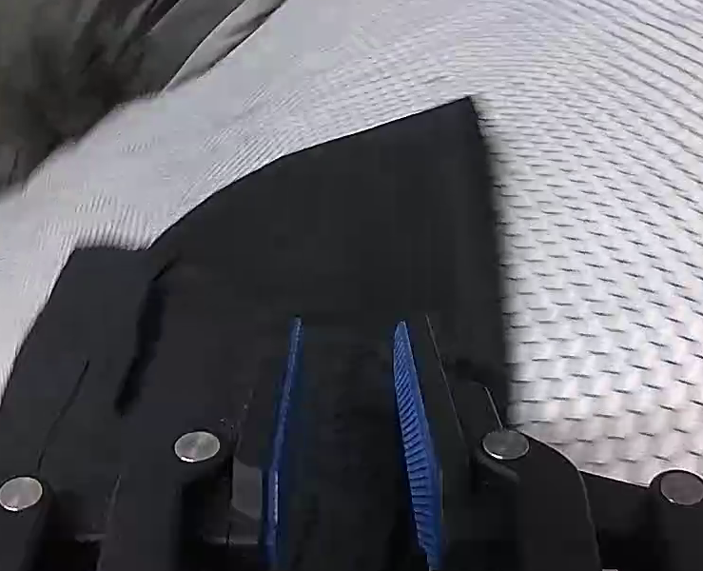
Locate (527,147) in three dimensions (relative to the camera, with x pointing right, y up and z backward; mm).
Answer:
(81, 61, -253)

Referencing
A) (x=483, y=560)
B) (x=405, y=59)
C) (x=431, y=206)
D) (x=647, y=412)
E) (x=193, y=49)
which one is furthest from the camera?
(x=193, y=49)

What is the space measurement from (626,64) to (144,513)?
27.7cm

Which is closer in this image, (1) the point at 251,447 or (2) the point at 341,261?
(1) the point at 251,447

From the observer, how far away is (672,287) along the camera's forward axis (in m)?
0.17

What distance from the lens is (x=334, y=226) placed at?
10.86 inches

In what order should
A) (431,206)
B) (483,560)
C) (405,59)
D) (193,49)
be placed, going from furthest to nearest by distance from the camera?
(193,49)
(405,59)
(431,206)
(483,560)

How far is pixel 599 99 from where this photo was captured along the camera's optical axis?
245mm

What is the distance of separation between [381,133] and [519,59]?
8.9 centimetres

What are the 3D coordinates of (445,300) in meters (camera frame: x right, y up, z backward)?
(0.036, -0.006, -0.221)

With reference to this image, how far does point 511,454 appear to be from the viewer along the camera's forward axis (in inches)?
3.20

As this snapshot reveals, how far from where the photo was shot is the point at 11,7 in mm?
597

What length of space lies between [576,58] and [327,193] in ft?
0.49

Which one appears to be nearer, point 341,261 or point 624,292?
point 624,292

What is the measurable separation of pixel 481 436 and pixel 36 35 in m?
0.73

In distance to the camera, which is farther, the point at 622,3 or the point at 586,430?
the point at 622,3

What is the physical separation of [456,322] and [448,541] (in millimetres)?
145

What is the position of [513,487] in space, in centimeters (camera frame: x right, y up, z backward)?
(2.2, -2.9, -7.6)

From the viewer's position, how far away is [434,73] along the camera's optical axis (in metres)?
0.33

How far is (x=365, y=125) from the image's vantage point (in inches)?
13.36

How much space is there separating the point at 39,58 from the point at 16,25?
5.8cm

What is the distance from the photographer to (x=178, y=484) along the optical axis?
7.4 cm

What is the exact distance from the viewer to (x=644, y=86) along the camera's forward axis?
23.4 cm
